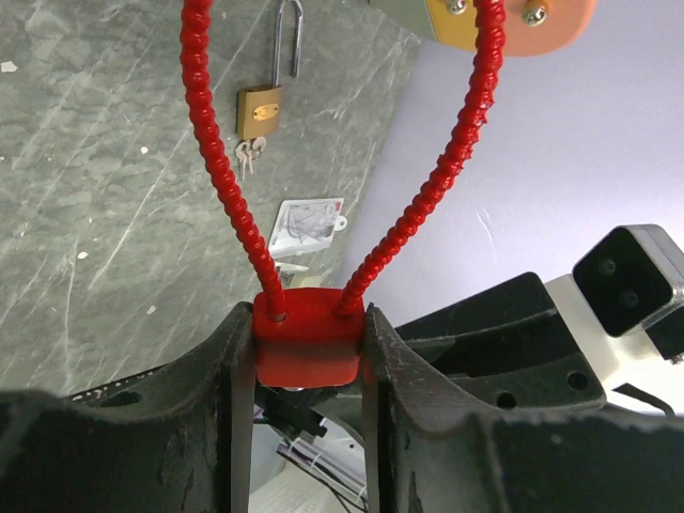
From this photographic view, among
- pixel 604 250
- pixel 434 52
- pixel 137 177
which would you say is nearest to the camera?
pixel 604 250

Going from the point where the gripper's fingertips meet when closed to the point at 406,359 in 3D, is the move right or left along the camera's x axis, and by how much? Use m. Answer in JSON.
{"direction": "right", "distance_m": 0.022}

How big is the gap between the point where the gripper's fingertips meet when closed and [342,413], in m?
0.047

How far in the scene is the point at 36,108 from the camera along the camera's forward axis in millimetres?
282

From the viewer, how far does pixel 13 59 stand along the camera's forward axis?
261 millimetres

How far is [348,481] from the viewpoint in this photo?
88.1 cm

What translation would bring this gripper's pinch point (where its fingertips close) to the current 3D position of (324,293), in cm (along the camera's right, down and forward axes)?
(0.3, -0.7, -1.3)

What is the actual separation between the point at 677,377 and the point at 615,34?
0.521 meters

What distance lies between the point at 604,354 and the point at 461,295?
1.928ft

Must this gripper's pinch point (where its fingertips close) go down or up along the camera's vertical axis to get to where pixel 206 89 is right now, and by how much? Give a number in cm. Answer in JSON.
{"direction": "up", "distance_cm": 5.3}

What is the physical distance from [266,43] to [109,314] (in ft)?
0.950

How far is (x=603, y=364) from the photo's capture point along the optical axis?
0.712ft

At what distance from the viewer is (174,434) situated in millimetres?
63

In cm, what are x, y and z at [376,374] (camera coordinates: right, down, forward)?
(0.7, 2.5, 9.7)

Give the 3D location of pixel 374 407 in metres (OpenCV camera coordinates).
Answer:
(0.007, 0.033, 0.100)

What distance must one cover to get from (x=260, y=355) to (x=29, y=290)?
0.280 meters

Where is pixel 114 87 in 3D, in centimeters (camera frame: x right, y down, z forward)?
(-16.1, -12.0, 32.2)

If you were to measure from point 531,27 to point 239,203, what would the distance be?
1.498 feet

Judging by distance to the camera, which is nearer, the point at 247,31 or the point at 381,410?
the point at 381,410

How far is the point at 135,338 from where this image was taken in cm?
44.1

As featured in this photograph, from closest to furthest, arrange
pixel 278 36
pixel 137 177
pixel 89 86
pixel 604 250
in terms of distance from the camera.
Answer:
pixel 604 250 → pixel 89 86 → pixel 137 177 → pixel 278 36

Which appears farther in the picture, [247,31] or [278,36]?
[278,36]

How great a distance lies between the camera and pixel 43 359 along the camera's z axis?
0.357m

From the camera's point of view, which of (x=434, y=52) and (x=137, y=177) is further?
(x=434, y=52)

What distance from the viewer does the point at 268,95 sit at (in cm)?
44.9

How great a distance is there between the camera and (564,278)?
241 millimetres

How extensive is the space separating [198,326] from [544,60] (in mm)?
655
